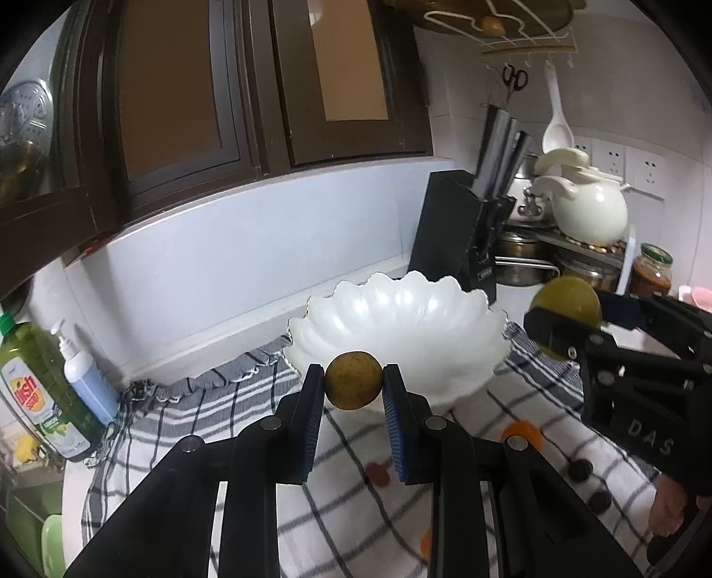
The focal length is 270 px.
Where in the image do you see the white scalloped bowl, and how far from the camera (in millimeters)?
(396, 320), 425 millimeters

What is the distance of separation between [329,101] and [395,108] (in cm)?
16.1

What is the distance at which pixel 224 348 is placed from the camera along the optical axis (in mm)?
395

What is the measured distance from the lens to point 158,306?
330 millimetres

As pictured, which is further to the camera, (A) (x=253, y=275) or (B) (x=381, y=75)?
(B) (x=381, y=75)

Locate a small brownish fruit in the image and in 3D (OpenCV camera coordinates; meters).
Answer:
(354, 380), at (0.001, 0.032, 0.108)

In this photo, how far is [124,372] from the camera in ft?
1.049

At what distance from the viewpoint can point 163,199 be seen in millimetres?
377

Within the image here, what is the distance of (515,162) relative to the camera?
0.300m

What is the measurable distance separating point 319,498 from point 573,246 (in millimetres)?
505

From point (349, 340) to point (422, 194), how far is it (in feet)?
1.096

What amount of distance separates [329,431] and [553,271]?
0.494 meters

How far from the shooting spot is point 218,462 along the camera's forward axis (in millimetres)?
59

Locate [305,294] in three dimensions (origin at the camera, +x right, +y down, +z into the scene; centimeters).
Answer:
(-8.1, -1.3, 45.7)

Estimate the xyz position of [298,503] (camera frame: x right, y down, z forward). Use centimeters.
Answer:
(-5.1, 19.0, 20.3)

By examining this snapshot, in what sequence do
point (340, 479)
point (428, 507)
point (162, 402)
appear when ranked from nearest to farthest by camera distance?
point (428, 507) → point (340, 479) → point (162, 402)

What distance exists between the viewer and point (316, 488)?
0.218m

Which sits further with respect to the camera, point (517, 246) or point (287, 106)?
point (517, 246)

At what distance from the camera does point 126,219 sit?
33.4 centimetres
